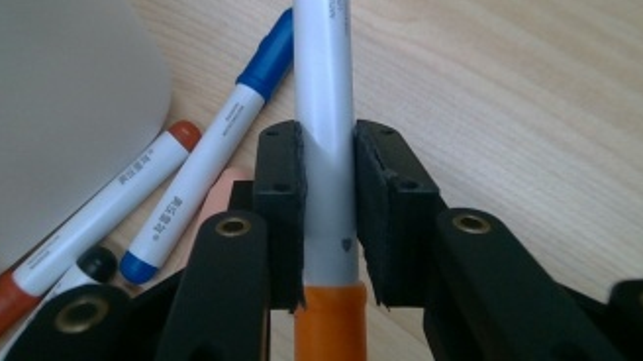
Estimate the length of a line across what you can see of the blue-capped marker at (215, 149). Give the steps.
Physical size ≈ 1.4 cm
Opposite edges: (200, 140), (228, 158)
Apparent size = √((228 - 200)² + (158 - 140)²) = 33 px
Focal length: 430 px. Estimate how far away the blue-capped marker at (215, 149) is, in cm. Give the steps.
Depth = focal length · physical size / apparent size = 430 · 1.4 / 33 = 18.2 cm
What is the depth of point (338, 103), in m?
0.11
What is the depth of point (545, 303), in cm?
5.3
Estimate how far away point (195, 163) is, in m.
0.17
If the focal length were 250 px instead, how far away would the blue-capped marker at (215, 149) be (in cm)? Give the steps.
Depth = focal length · physical size / apparent size = 250 · 1.4 / 33 = 10.6 cm
